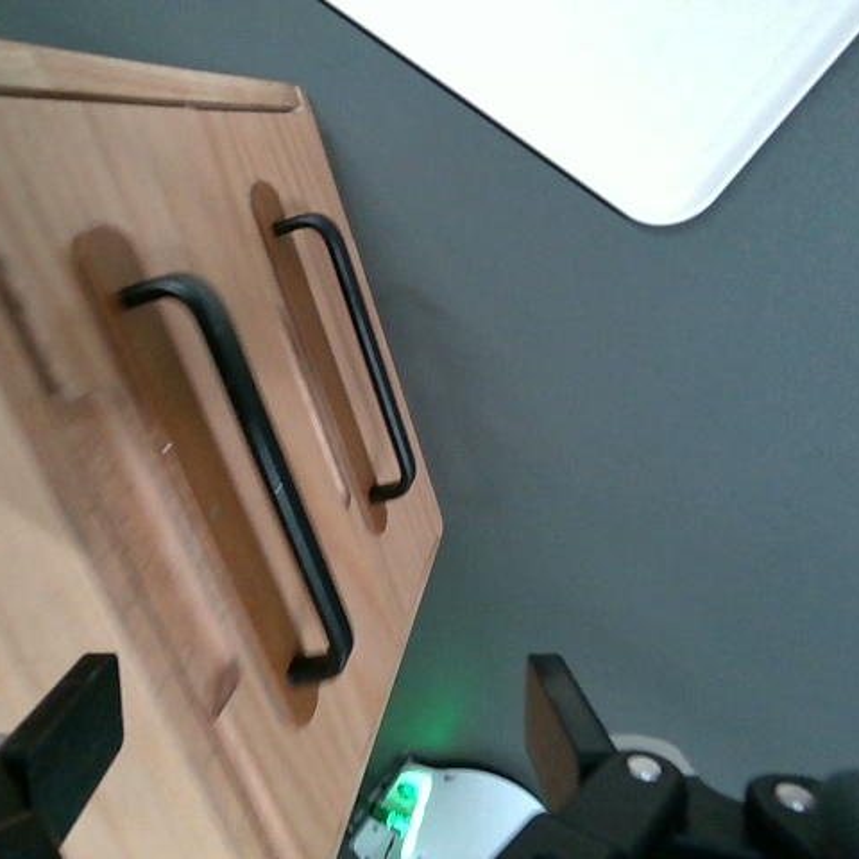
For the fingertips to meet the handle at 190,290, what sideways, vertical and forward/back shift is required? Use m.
0.045 metres left, 0.089 metres up, 0.080 metres forward
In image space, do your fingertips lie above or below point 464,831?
above
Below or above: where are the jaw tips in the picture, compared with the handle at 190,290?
below
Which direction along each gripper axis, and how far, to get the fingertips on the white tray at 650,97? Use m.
0.176 metres right, 0.213 metres up, 0.270 metres forward
